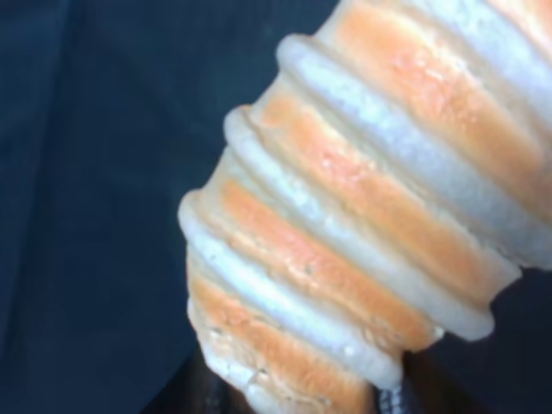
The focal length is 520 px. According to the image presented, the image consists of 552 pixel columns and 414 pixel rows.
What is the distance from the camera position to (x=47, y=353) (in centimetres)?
22.7

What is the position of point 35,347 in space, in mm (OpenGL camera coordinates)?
(-103, -59, -226)

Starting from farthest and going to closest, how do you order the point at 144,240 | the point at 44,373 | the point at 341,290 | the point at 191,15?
the point at 44,373 → the point at 144,240 → the point at 191,15 → the point at 341,290

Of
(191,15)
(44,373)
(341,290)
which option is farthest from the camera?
(44,373)

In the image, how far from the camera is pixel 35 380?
0.763 feet

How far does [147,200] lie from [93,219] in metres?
0.023

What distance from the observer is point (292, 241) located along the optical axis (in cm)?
8.3

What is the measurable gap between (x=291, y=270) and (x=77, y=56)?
142 mm

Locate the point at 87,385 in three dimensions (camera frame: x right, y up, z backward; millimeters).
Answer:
(-83, -78, -233)

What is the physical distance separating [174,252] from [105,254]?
0.028 m

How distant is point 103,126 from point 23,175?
0.037 meters

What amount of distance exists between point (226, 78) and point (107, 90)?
44 mm

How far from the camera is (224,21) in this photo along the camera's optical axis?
183 mm

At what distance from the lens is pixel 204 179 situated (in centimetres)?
20.2

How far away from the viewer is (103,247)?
21.0 centimetres

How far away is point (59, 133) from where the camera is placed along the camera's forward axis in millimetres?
195

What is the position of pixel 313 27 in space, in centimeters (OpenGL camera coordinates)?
(1.4, 6.5, -18.4)

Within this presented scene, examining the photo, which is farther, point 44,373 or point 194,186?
point 44,373

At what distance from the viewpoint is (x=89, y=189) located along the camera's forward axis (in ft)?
0.664

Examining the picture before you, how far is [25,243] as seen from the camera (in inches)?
8.26

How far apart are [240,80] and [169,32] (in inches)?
1.16

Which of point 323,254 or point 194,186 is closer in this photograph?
point 323,254

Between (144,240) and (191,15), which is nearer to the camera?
(191,15)
